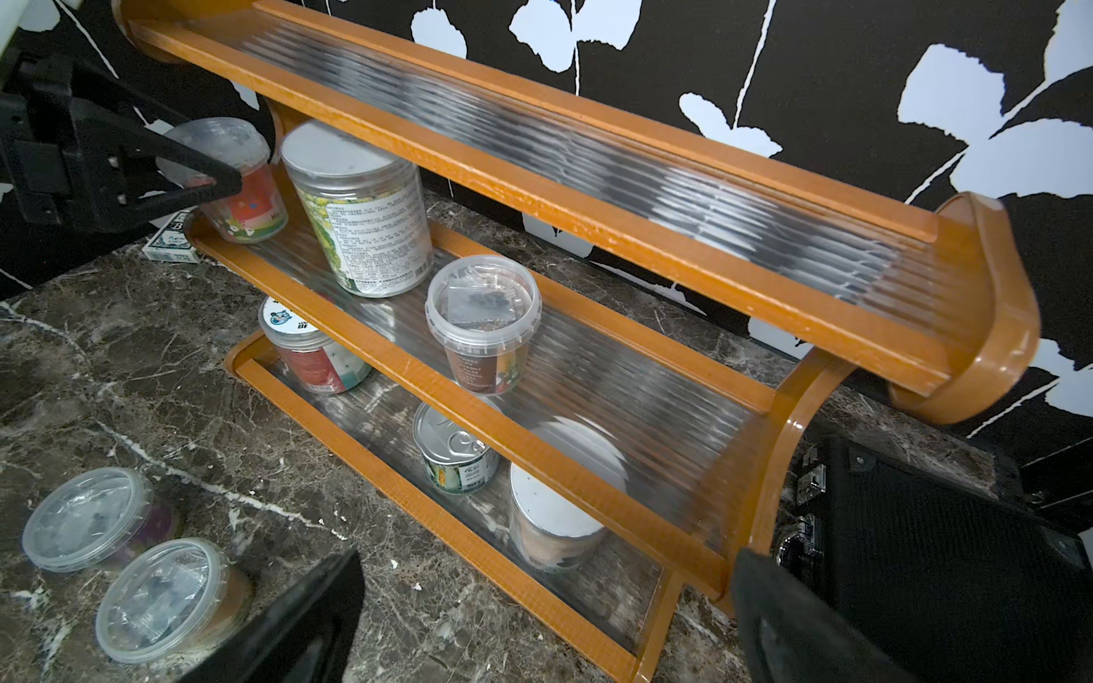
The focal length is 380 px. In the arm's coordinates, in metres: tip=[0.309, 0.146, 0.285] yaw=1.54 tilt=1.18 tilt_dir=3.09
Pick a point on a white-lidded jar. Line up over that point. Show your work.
White-lidded jar: at (358, 186)
Going straight down, the gripper lands at: (519, 665)
Error right in the picture ≈ -0.117 m
Error up in the picture ≈ 0.205 m
Picture right, in the arm's axes = (cos(yaw), sin(yaw)) = (cos(1.54), sin(1.54)) = (0.031, 1.000)
Picture up, in the arm's axes = (-sin(yaw), cos(yaw)) = (-1.000, 0.031)
Move = error right × picture right + error up × picture up = -0.117 × (0.031, 1.000) + 0.205 × (-1.000, 0.031) = (-0.209, -0.111) m
Target = tip + move = (0.309, 0.146) + (-0.209, -0.111) = (0.100, 0.035) m
Length of the move = √((-0.209)² + (-0.111)²) = 0.237 m
Lined up already (within 0.02 m)? 0.237 ≥ 0.02, so no
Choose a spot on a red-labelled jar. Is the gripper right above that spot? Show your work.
Red-labelled jar: at (320, 361)
Going straight down, the gripper lands at: (519, 665)
Error right in the picture ≈ -0.207 m
Error up in the picture ≈ 0.212 m
Picture right, in the arm's axes = (cos(yaw), sin(yaw)) = (cos(1.54), sin(1.54)) = (0.031, 1.000)
Picture up, in the arm's axes = (-sin(yaw), cos(yaw)) = (-1.000, 0.031)
Move = error right × picture right + error up × picture up = -0.207 × (0.031, 1.000) + 0.212 × (-1.000, 0.031) = (-0.218, -0.200) m
Target = tip + move = (0.309, 0.146) + (-0.218, -0.200) = (0.091, -0.054) m
Length of the move = √((-0.218)² + (-0.200)²) = 0.296 m
Lined up (within 0.02 m)? 0.296 ≥ 0.02, so no
